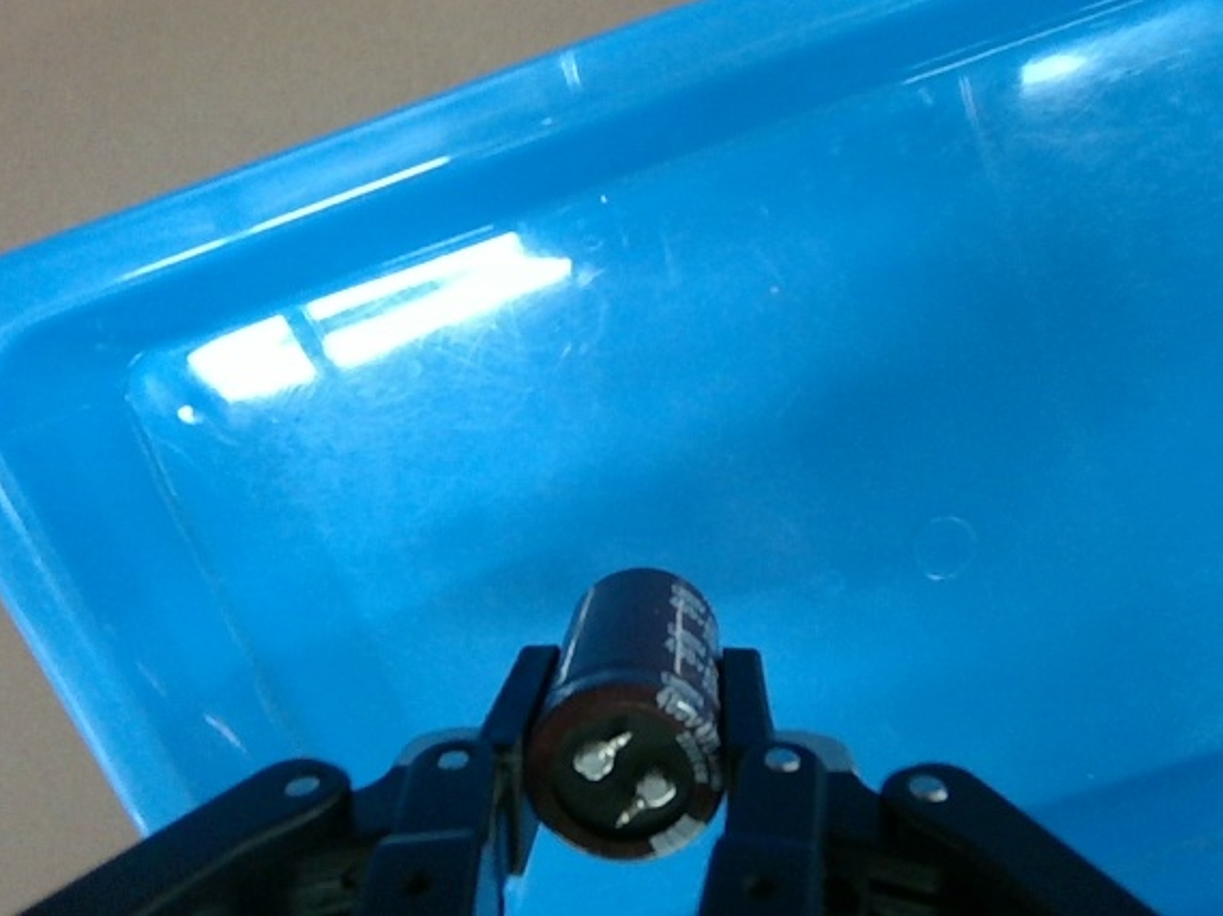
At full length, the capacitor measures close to 5 cm.
